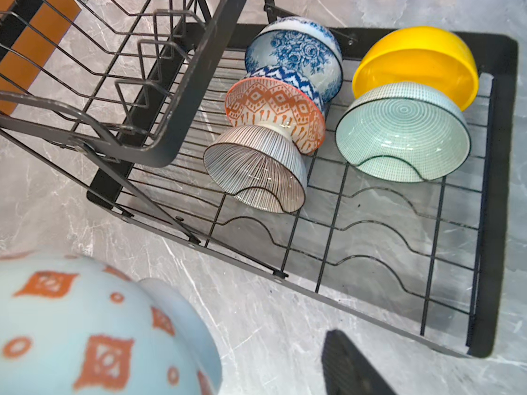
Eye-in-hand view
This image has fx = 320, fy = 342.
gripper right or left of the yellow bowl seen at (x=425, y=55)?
left
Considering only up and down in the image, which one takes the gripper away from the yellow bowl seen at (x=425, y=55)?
down
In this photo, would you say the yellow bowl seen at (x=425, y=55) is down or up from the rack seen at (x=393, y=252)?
up
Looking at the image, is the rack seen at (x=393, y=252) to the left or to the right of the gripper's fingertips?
right
